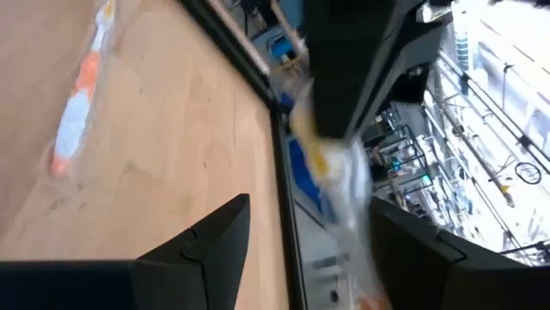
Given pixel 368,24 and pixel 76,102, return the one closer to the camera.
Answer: Pixel 368,24.
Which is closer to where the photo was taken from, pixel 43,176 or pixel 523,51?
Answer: Pixel 43,176.
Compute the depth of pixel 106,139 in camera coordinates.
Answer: About 8 inches.
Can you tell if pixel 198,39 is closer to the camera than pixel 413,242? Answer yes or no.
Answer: No.
